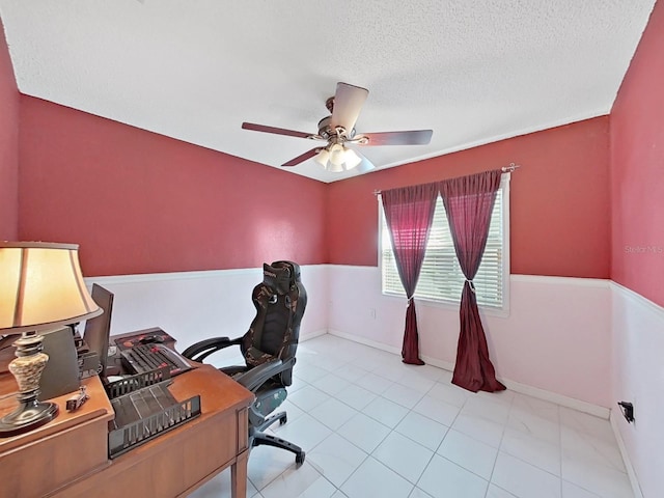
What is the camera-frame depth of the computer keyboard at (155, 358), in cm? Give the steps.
Opposite edges: (120, 357), (191, 364)
Real size parallel to the image plane: about 37.9 cm
Size in pixels = sqrt((191 - 120)^2 + (364 - 357)^2) = 71 px
Focal length: about 260 px
Distance = focal length * real size / size in pixels = 260 * 37.9 / 71 = 138.8 cm
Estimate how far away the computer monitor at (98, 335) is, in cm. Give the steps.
Opposite edges: (108, 290), (100, 372)
Real size parallel to the image plane: about 35.0 cm
Size in pixels = sqrt((108 - 100)^2 + (372 - 290)^2) = 82 px
Distance = focal length * real size / size in pixels = 260 * 35.0 / 82 = 111.0 cm
